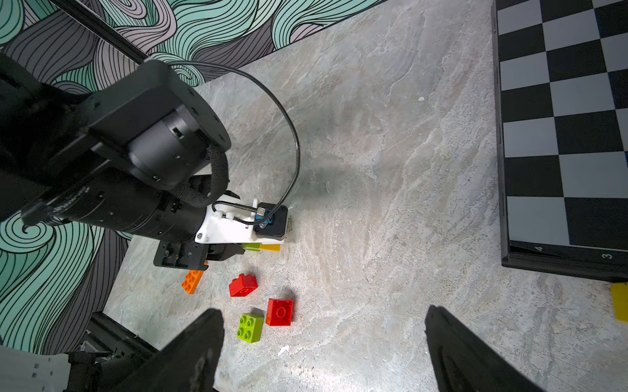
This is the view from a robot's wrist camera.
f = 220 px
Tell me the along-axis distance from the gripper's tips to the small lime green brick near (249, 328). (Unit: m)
0.150 metres.
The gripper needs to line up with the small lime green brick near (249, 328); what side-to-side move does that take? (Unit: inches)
Left by 4.3 inches.
